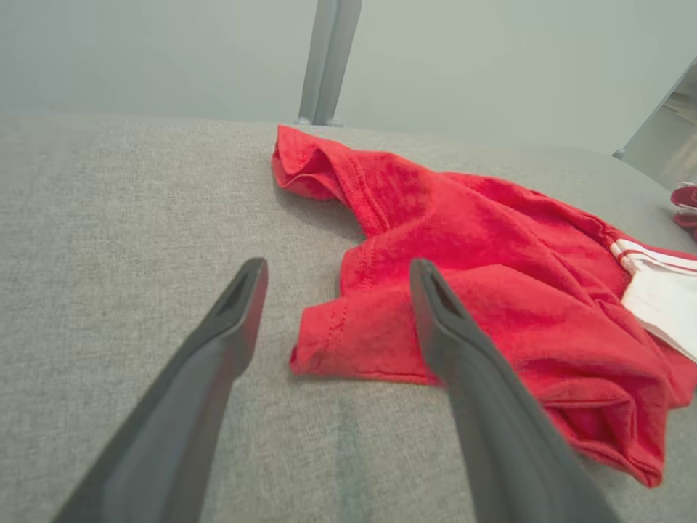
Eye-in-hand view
How far is the spot at pixel [578, 109] from where the picture was taken? It's about 89.9 cm away.
Of the two, the spot at pixel [193, 459] and the spot at pixel [424, 505], which one is farther back? It's the spot at pixel [424, 505].
I want the one farther from the camera, the spot at pixel [677, 243] or the spot at pixel [324, 171]. I think the spot at pixel [677, 243].
i need the depth for the spot at pixel [506, 332] That's 17.0 cm.
Does the gap between the lens and the spot at pixel [499, 331] exceed 40 cm? nope
